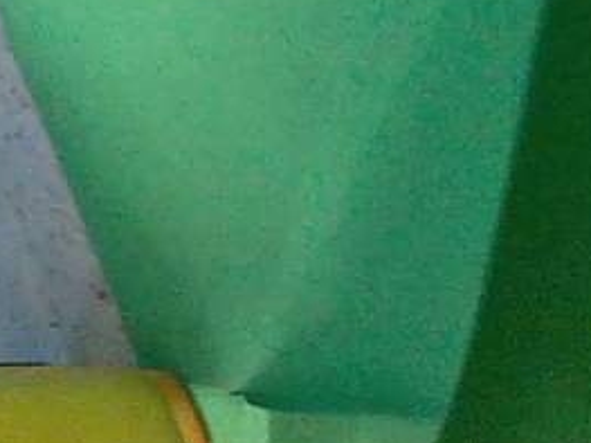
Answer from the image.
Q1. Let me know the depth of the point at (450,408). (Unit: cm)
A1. Approximately 9.4 centimeters.

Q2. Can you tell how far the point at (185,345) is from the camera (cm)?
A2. Estimated at 12.7 centimeters.

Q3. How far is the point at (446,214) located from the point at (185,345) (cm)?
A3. Around 5.3 centimeters, point to point.

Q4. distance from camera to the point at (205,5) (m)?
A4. The point at (205,5) sits about 0.104 meters away.

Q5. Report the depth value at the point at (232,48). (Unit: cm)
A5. I'd estimate 10.2 centimeters.

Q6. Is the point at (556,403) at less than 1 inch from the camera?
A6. No.

